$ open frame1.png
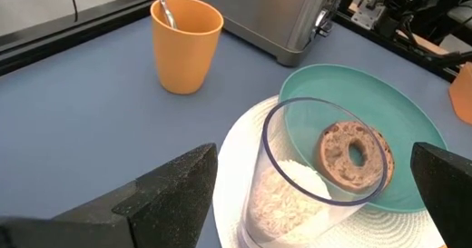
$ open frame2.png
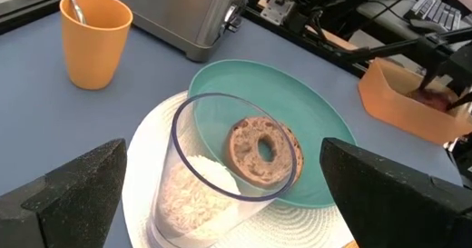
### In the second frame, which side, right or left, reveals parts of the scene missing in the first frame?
right

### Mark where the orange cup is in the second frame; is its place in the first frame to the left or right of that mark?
right

